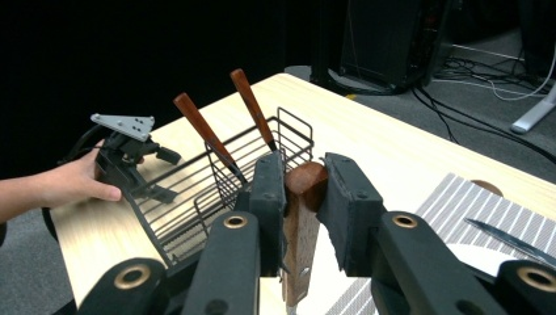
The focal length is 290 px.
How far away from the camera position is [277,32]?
5.243 feet

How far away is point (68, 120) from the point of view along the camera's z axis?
3.412 ft

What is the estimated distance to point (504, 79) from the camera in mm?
1856

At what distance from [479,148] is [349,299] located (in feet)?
4.633

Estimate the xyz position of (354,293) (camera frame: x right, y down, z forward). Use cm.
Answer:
(8.9, 15.8, 32.9)

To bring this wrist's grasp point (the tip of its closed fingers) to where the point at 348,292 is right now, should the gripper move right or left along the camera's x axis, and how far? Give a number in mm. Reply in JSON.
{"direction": "right", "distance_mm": 73}

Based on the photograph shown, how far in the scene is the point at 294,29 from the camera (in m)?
1.758

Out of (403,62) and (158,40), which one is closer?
(158,40)

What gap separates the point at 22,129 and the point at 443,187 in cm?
123.8

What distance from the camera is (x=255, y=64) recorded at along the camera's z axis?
158.7cm

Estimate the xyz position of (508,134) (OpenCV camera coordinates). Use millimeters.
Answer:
(1173, -115, 1438)

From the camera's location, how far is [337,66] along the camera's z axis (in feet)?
6.075

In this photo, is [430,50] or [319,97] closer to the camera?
[319,97]

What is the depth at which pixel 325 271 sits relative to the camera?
1.156ft

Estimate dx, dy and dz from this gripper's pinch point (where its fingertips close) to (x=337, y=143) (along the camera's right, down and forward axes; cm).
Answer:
(10.4, -3.2, 42.4)

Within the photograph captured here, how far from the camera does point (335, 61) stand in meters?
1.826

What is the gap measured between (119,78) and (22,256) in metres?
0.833

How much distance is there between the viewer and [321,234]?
0.392 m

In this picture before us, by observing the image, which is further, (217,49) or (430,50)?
(430,50)

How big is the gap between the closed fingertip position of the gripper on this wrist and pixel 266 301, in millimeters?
273

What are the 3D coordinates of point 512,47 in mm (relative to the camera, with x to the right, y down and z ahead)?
(1566, -729, 1889)

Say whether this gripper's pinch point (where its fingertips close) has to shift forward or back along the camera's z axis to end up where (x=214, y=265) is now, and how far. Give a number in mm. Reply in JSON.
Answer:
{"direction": "back", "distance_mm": 57}

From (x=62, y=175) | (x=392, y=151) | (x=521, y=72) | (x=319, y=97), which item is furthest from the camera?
(x=521, y=72)

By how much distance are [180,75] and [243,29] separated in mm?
403

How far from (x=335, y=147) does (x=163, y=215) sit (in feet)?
1.035

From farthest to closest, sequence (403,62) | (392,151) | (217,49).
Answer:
1. (403,62)
2. (217,49)
3. (392,151)

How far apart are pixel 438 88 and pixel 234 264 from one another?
2.120 m
